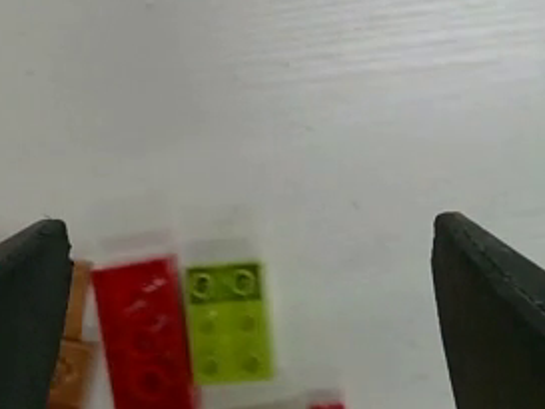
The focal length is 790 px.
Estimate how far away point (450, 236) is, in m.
0.130
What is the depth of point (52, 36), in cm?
34.3
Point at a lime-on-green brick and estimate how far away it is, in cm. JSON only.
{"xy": [230, 350], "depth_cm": 31.0}
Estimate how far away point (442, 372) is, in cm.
32.3
